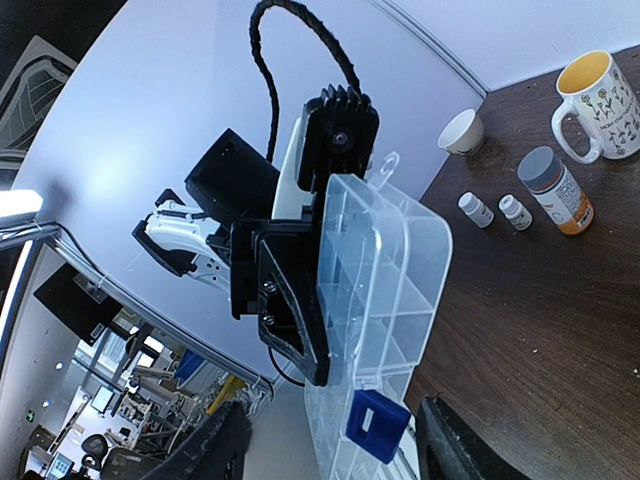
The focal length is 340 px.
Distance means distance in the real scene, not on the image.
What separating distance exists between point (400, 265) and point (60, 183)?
926mm

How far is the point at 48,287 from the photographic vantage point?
0.722 metres

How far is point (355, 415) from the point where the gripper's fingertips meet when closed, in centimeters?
0.9

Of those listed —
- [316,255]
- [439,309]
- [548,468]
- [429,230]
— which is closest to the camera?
[429,230]

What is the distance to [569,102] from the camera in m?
0.307

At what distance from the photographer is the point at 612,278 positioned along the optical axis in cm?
26.1

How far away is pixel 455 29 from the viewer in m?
0.706

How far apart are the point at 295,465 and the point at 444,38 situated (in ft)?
3.451

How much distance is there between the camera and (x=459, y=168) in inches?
28.07

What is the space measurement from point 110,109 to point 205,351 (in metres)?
0.658

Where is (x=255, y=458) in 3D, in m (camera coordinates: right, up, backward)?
(-0.161, -0.512, -0.663)

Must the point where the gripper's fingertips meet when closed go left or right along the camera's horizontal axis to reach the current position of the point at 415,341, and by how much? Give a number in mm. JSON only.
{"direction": "right", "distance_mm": 25}

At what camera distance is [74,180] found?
2.255 ft

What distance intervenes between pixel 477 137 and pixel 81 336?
3.585ft

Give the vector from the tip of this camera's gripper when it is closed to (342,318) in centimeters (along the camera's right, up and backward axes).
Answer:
(0.4, 2.7, -2.0)

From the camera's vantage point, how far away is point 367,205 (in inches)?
3.72

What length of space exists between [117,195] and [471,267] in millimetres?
779

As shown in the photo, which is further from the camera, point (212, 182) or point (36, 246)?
point (36, 246)

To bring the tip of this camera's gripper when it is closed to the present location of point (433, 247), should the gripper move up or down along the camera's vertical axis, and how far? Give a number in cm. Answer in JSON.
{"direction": "up", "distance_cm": 5.2}

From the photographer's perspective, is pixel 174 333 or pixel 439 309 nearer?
pixel 439 309

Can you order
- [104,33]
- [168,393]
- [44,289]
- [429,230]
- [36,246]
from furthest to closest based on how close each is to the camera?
[36,246] → [168,393] → [44,289] → [104,33] → [429,230]

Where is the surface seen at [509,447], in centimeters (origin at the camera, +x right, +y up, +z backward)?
(18.2, -20.7, -25.6)

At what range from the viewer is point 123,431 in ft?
10.044

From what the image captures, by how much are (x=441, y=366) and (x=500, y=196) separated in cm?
30.0

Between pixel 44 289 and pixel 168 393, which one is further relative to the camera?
pixel 168 393

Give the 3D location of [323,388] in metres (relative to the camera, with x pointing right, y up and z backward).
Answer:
(-0.001, -0.066, -0.139)

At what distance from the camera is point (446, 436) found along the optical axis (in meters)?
0.073
